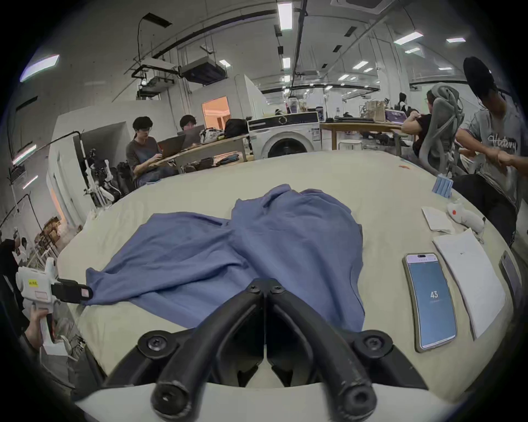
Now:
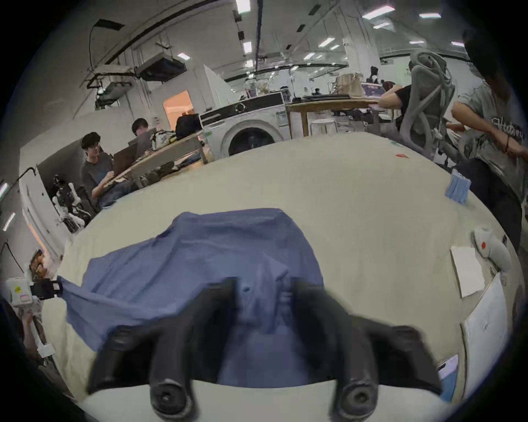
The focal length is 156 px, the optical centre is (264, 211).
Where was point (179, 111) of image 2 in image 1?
[216, 115]
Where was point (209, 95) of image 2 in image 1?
[246, 104]
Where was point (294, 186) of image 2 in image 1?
[323, 175]
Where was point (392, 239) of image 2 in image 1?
[380, 200]
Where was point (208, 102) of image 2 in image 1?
[245, 111]
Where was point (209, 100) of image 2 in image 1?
[246, 108]
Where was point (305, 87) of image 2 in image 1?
[338, 108]
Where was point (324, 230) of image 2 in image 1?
[341, 193]
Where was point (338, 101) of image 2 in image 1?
[363, 124]
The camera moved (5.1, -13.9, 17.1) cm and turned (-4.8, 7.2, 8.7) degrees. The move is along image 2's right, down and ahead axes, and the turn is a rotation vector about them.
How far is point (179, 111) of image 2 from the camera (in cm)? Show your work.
Match in image 1: (216, 115)
Lens distortion: too large to triangulate
Depth ≈ 446.4 cm
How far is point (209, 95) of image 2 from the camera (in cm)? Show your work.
Match in image 1: (246, 104)
Lens distortion: too large to triangulate
Depth ≈ 434.0 cm
